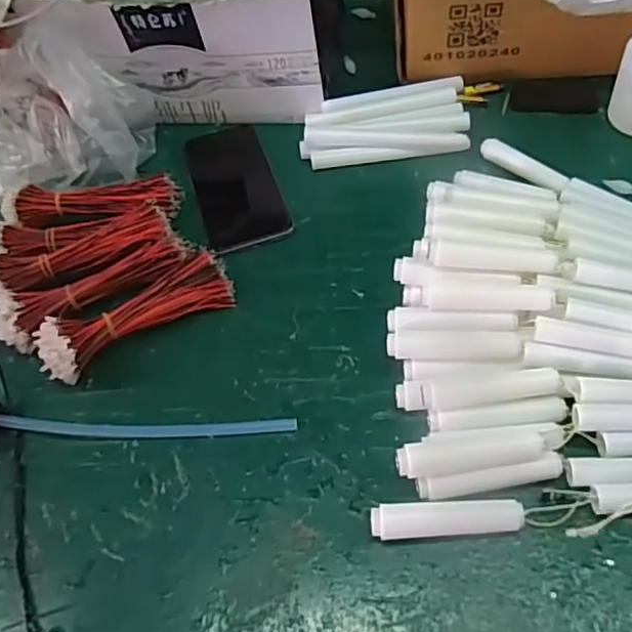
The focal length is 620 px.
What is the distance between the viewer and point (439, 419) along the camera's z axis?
0.409 m

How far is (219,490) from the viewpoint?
422 mm

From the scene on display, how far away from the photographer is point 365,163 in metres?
0.585

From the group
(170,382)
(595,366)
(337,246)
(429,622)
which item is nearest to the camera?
(429,622)

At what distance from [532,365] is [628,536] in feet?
0.375

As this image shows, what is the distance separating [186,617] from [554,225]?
0.357 m

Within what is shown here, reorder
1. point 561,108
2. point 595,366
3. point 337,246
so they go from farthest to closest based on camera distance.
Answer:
point 561,108
point 337,246
point 595,366

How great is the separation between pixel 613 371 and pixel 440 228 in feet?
0.508

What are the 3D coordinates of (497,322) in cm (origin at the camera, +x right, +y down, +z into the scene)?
(12.5, 0.4, 41.9)

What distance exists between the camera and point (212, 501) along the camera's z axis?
0.418 meters

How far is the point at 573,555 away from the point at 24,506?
348 mm

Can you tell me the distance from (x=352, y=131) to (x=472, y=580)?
39.5cm

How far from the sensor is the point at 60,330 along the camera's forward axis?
18.16 inches

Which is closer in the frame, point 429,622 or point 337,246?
point 429,622

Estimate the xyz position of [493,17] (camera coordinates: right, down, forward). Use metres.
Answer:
(0.169, -0.285, 0.562)

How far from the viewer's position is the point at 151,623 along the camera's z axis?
1.256 feet

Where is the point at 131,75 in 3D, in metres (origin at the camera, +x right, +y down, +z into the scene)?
(-0.176, -0.232, 0.600)

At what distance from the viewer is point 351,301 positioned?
495 mm

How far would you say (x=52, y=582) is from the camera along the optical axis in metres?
0.407

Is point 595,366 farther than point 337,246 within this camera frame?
No

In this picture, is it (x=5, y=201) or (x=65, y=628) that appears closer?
(x=65, y=628)

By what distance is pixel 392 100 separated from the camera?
23.38 inches

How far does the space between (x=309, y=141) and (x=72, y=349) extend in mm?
277
